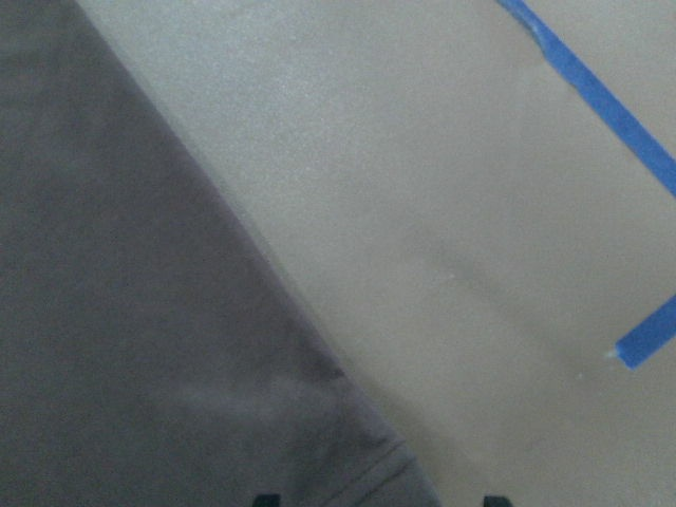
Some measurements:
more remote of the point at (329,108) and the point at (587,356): point at (329,108)
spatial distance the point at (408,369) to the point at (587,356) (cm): 6
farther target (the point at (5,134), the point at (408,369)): point at (5,134)
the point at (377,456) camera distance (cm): 16
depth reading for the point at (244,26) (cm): 20
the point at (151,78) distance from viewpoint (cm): 20
